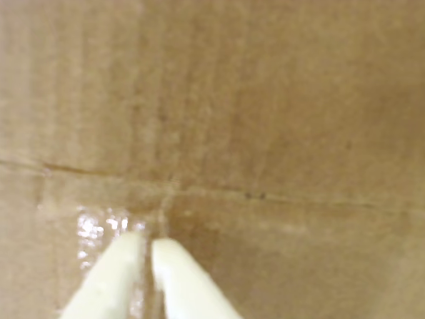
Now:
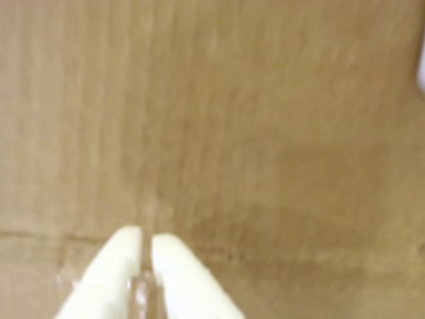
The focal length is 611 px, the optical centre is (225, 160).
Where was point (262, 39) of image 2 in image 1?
out of view
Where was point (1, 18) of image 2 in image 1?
out of view
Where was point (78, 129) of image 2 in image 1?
[52, 29]
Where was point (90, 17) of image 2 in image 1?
out of view
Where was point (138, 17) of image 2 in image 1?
out of view
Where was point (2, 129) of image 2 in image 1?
out of view
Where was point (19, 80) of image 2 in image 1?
out of view
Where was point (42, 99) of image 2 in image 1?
out of view
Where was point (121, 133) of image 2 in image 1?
[110, 36]
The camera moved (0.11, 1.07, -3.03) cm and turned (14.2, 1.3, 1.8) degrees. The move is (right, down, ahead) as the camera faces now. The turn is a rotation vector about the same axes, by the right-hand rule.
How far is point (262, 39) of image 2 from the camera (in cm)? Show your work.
In image 1: out of view, so can't triangulate
Depth: about 12.7 cm
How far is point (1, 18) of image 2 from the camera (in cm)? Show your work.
In image 1: out of view, so can't triangulate
Depth: about 11.9 cm
